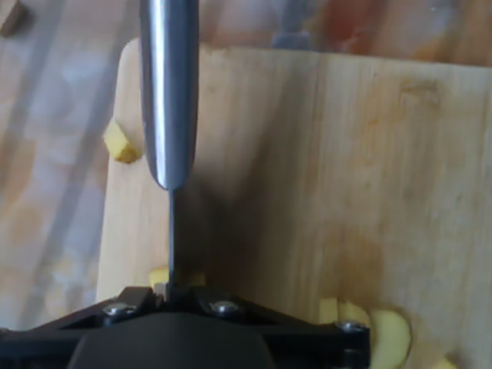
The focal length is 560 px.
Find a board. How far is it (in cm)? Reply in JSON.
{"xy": [383, 184], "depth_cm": 27.6}
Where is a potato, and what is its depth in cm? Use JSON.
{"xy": [123, 152], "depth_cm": 27.4}
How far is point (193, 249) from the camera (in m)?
0.28
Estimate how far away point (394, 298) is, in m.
0.28
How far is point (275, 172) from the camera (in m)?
0.28
